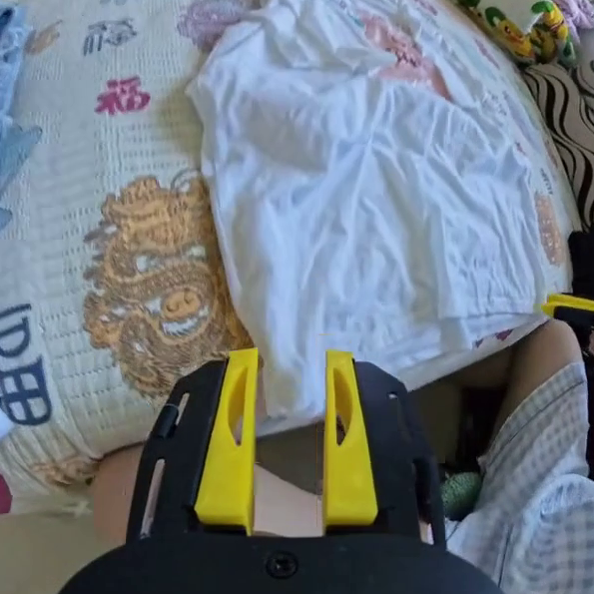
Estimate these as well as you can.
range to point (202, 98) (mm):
203
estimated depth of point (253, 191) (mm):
205
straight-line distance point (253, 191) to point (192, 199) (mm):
45
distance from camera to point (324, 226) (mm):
228
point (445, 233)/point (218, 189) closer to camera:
point (218, 189)
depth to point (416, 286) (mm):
263
